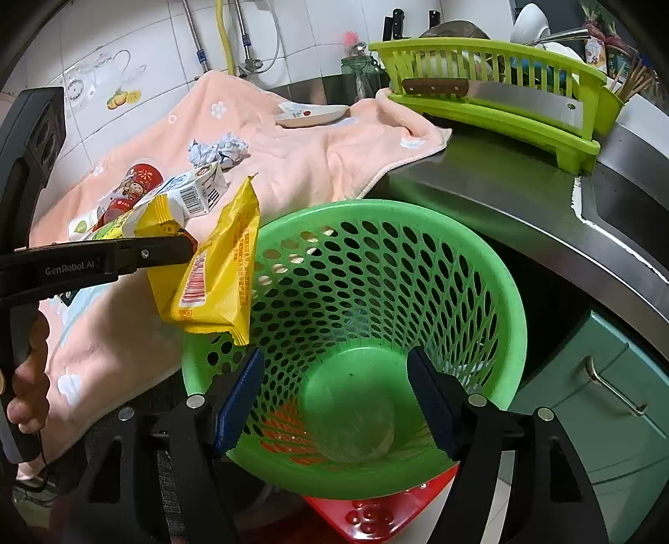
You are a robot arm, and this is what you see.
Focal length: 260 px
| the surface at 265,163 depth value | 317 mm |
| viewer distance to the surface at 197,405 | 68 mm |
| estimated 3D distance, the surface at 394,274 to the surface at 145,120 | 714 mm |
| camera-to-surface at 163,275 distance | 142 mm |
| the surface at 500,127 z distance from camera | 275 mm |
